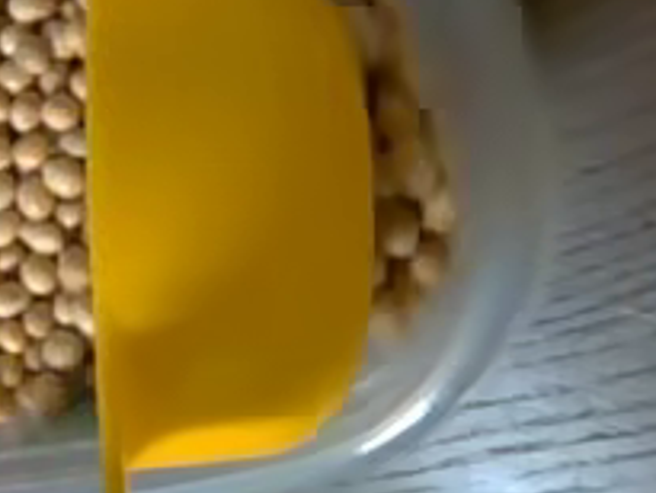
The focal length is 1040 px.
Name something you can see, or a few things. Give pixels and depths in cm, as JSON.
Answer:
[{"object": "bright yellow scoop", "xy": [228, 209], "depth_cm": 9.8}]

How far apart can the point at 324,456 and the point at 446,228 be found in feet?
0.11

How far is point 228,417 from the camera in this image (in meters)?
0.10

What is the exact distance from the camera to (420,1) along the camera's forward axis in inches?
4.61

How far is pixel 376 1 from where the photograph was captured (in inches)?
5.33

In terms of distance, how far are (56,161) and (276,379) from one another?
7.7cm

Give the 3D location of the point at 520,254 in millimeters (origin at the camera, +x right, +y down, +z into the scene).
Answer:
(20, 1, 122)

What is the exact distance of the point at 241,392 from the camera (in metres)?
0.10

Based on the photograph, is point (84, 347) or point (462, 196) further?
point (84, 347)

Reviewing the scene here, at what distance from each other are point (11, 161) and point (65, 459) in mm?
50

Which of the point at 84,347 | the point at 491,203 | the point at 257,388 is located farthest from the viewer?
the point at 84,347

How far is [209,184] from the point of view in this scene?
3.82 inches

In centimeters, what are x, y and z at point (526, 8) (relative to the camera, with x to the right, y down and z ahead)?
(3.2, -4.0, 18.5)

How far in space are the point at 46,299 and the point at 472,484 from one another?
9.7 centimetres

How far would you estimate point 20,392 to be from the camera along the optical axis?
17.4 cm

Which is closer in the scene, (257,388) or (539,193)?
(257,388)

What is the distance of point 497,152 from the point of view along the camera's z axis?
120 millimetres

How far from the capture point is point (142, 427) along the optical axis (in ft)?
0.31
